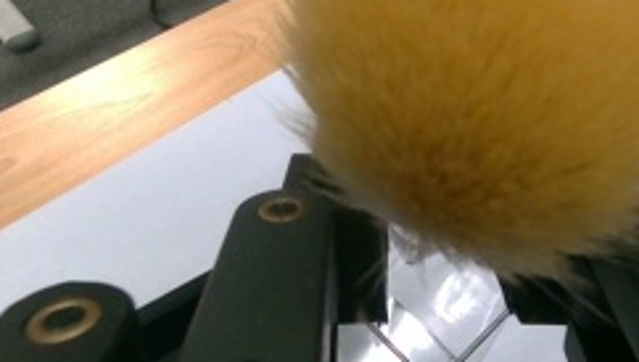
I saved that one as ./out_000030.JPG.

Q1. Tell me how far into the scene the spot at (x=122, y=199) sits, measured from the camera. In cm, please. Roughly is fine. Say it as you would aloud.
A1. thirty-one centimetres

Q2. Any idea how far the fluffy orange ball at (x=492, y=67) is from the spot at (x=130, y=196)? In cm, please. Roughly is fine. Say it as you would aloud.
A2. twenty-eight centimetres

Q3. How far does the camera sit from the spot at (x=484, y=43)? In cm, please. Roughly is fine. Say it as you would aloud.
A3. seven centimetres

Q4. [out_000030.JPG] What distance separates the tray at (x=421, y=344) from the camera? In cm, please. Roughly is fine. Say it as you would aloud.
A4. twenty-five centimetres

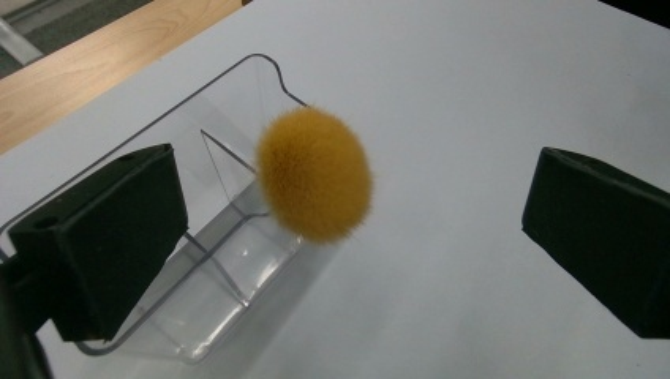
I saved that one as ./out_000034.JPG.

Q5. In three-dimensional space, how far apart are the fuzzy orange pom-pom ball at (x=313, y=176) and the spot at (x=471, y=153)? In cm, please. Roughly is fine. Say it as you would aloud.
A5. twenty-three centimetres

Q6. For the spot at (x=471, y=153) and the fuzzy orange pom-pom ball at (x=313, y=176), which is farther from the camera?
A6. the spot at (x=471, y=153)

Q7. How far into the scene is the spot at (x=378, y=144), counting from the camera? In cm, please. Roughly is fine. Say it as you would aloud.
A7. twenty-seven centimetres

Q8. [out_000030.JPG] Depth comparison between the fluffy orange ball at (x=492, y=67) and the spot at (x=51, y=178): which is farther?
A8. the spot at (x=51, y=178)

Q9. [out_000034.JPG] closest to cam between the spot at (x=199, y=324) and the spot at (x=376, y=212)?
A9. the spot at (x=199, y=324)

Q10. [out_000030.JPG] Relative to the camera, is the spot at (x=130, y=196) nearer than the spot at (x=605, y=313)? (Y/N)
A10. N

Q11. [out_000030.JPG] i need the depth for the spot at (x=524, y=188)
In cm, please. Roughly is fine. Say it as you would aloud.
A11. seven centimetres

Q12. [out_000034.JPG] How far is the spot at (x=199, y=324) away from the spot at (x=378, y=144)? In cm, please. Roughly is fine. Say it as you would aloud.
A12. eighteen centimetres

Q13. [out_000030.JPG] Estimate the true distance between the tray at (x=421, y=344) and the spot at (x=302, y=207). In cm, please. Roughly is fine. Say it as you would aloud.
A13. nineteen centimetres

